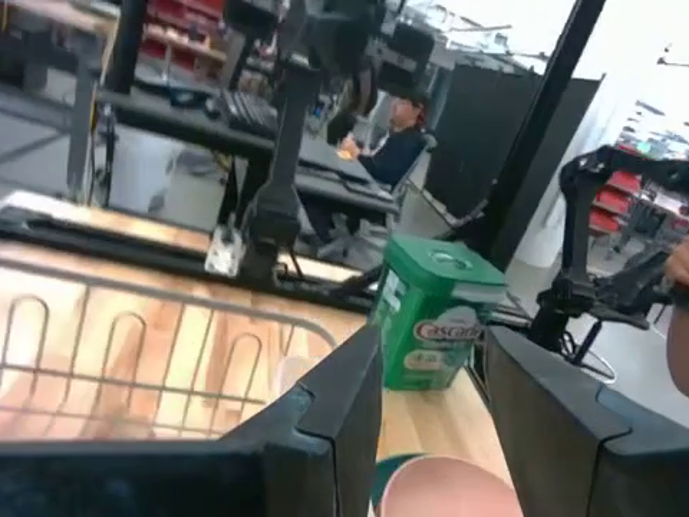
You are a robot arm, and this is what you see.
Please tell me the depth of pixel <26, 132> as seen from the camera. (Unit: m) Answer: 3.15 m
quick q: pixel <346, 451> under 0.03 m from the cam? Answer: No
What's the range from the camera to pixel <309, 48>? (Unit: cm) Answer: 40 cm
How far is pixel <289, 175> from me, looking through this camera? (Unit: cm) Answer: 74 cm
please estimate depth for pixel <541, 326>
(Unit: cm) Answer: 91 cm
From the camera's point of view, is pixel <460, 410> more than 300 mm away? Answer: Yes
